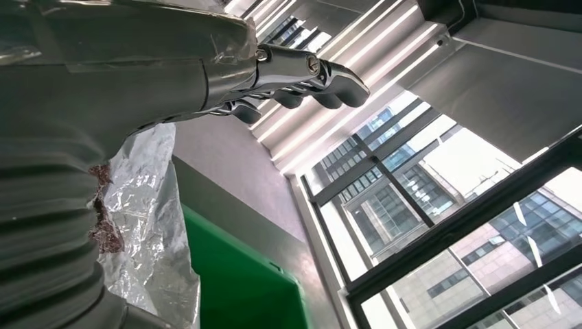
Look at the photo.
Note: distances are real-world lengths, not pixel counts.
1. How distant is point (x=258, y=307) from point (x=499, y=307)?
2.47 m
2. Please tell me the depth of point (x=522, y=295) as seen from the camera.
2.07 m
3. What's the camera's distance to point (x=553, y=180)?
2.34 m
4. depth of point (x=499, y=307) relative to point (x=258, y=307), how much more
1.74 m
